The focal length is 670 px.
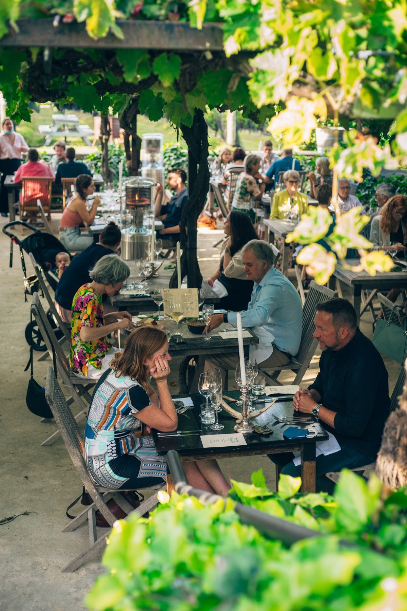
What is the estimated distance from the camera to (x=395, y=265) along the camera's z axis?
20.5 ft

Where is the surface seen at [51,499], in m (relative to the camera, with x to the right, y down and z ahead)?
(-0.91, 1.15, 4.00)

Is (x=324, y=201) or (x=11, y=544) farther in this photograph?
(x=324, y=201)

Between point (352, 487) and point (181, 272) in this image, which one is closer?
point (352, 487)

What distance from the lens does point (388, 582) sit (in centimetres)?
115

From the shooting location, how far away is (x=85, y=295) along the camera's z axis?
14.8ft

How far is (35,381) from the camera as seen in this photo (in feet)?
17.7

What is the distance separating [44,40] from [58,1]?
0.36 feet

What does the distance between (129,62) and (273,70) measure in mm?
471

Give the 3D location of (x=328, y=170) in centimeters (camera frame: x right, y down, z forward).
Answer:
(184, -199, 995)

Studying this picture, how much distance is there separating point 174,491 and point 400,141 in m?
1.14

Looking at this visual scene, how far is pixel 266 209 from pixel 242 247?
15.1 feet

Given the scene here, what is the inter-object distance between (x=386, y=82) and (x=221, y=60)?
57 cm

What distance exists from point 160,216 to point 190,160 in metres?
4.72

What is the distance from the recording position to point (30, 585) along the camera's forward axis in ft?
10.6

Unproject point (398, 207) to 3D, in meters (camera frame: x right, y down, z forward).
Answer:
(1.92, -0.96, 6.66)

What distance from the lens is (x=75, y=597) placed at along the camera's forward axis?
314cm

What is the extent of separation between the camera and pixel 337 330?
346 cm

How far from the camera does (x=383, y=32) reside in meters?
1.68

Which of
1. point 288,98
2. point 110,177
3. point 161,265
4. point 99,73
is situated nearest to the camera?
point 288,98

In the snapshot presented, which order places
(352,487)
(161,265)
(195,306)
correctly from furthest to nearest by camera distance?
(161,265)
(195,306)
(352,487)

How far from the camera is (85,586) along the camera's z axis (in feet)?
10.6

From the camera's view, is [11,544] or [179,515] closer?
[179,515]
